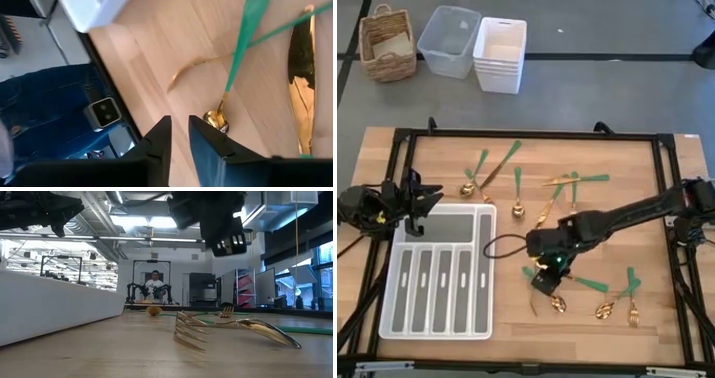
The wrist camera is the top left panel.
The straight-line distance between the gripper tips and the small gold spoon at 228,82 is 99 millimeters.
